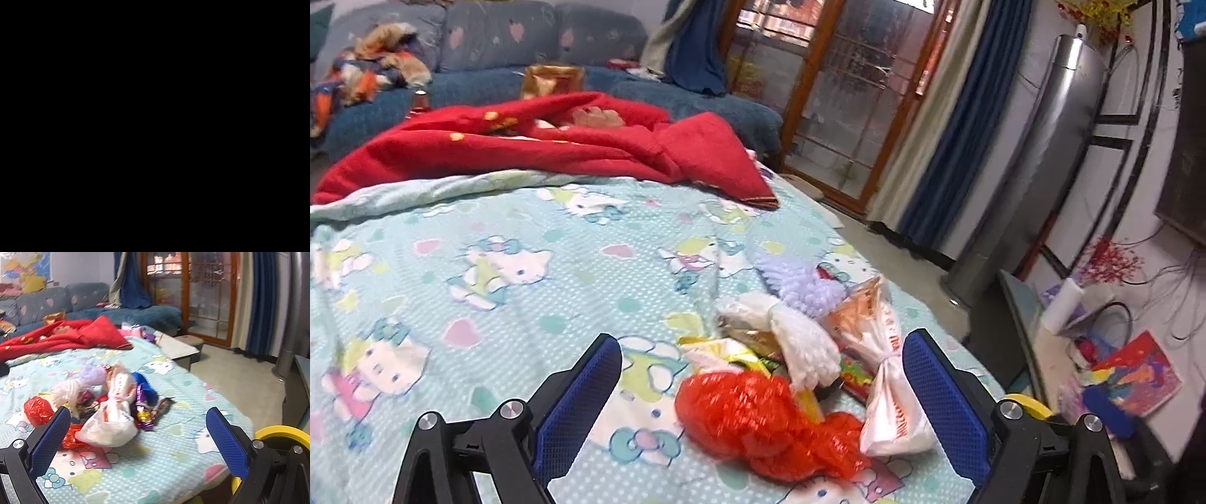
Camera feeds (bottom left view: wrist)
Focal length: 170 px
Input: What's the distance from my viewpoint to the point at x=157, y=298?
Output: Estimated at 266 centimeters.
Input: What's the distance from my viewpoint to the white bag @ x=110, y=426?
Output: Estimated at 20 centimeters.
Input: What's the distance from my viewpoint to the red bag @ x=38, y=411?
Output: Estimated at 20 centimeters.
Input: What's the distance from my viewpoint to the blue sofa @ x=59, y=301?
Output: Estimated at 215 centimeters.
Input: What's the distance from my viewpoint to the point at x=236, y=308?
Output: Estimated at 173 centimeters.
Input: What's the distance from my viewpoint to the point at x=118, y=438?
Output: Estimated at 20 centimeters.
